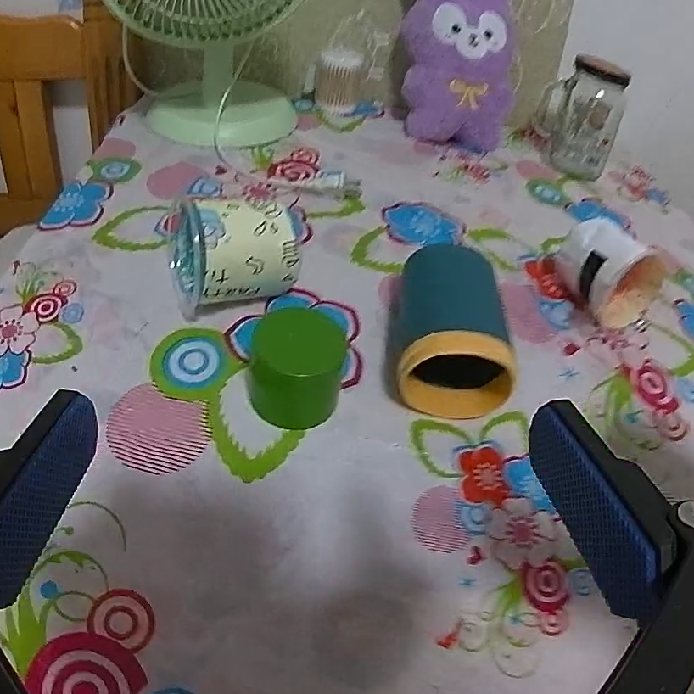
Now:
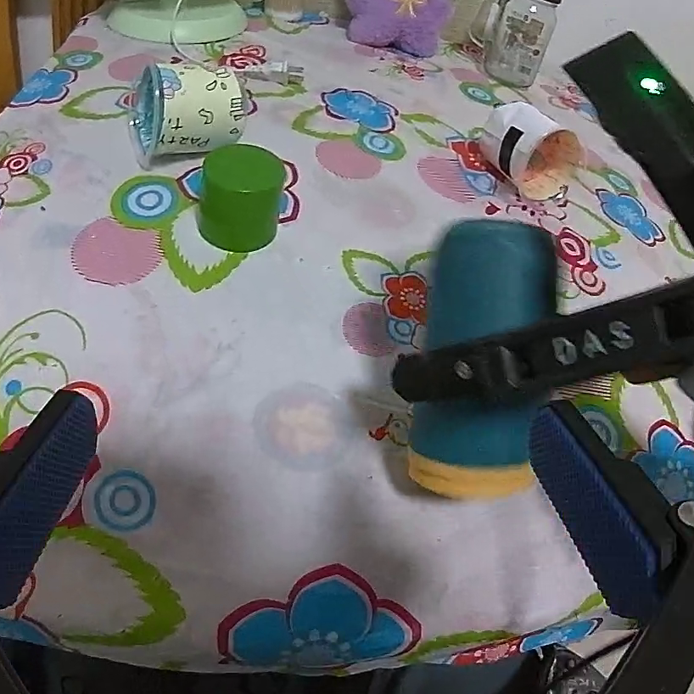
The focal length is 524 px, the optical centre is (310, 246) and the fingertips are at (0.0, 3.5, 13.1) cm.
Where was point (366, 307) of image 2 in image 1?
[437, 493]
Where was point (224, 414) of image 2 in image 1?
[279, 626]
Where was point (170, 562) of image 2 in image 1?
out of view
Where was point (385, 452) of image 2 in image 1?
[453, 661]
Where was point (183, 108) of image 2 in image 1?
[228, 257]
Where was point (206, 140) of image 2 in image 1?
[256, 289]
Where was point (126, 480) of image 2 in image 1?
out of view
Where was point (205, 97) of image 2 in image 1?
[253, 243]
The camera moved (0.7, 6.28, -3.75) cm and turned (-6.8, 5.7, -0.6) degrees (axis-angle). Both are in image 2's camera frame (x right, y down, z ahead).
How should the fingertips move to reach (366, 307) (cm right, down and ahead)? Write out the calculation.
In image 1: (437, 493)
Lens distortion: too large to triangulate
Estimated depth ≈ 30.1 cm
Right of the camera = (x - centre x) · depth / focal length = (366 - 310) · 30.1 / 524 = 3.2 cm
Down from the camera = (y - centre y) · depth / focal length = (307 - 246) · 30.1 / 524 = 3.5 cm
From the fingertips = (right, down, depth) - fingertips = (3.2, 3.5, 30.1) - (0.0, 3.5, 13.1) = (3.2, 0.0, 17.0) cm
Between the fingers? no
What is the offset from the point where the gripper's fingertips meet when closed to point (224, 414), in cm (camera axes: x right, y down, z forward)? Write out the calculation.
In image 1: (279, 626)
Lens distortion: too large to triangulate
Estimated depth ≈ 23.4 cm
Right of the camera ≈ -4.0 cm
Down from the camera ≈ 7.9 cm
From the fingertips = (right, down, depth) - fingertips = (-4.0, 7.9, 23.4) - (0.0, 3.5, 13.1) = (-4.0, 4.4, 10.3) cm
Between the fingers? no
